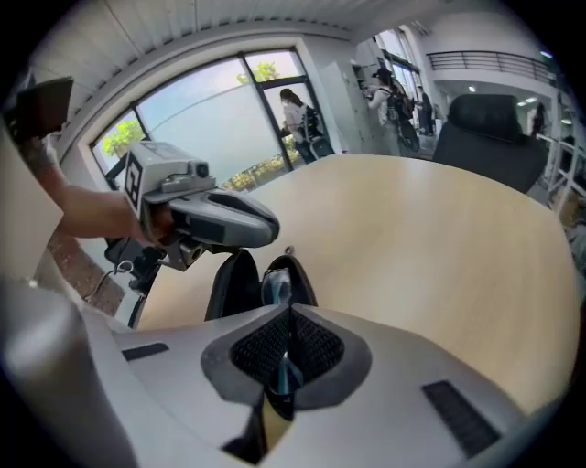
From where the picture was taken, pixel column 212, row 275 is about 288 millimetres away.
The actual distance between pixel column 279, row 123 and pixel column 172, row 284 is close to 2436 millimetres.
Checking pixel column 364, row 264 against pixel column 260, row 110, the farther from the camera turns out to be pixel column 260, row 110.
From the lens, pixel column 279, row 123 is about 1819 millimetres away.
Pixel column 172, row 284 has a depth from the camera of 320 millimetres.
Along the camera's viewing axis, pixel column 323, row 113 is 1876 millimetres out.
